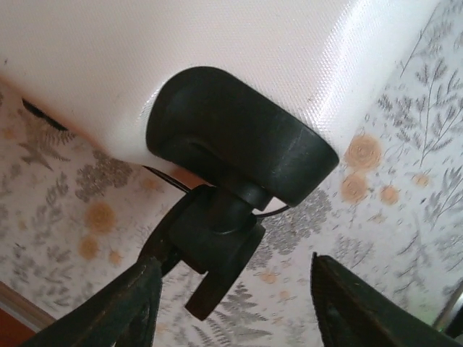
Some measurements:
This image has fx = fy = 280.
- In which vertical direction, as seen in the image, should the gripper move to get closer to the black wheel housing @ (239, 137)?
= up
- With a reach of 0.06 meters from the fingertips, would the gripper be unable to touch the webcam @ (217, 243) without moving the arm?
= No
